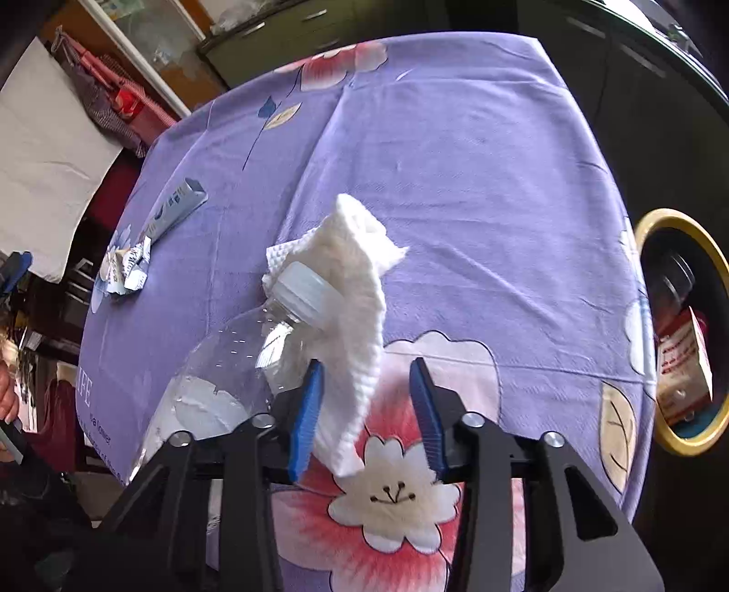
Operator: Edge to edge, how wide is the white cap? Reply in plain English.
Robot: About 1.9 centimetres.
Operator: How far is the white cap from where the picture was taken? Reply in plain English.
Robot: Somewhere near 11.2 centimetres.
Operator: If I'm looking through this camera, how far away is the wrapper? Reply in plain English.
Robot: I'd say 20.7 centimetres.
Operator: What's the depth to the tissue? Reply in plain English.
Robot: About 10.0 centimetres from the camera.
